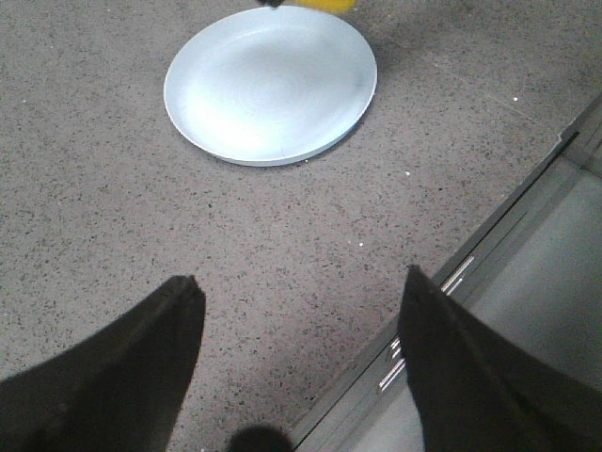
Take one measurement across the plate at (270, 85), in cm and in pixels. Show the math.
True span ≈ 18.1 cm
Edge pixels: (165, 86), (374, 86)
Apparent span = 374 - 165 = 209 px
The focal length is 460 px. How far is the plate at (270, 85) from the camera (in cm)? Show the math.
Distance from the camera = focal length * true span / apparent span = 460 * 18.1 / 209 = 39.8 cm
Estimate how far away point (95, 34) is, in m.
0.48
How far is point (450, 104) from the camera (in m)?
0.39
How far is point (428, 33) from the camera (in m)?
0.44
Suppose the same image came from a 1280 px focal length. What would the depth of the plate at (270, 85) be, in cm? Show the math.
Distance from the camera = focal length * true span / apparent span = 1280 * 18.1 / 209 = 110.9 cm
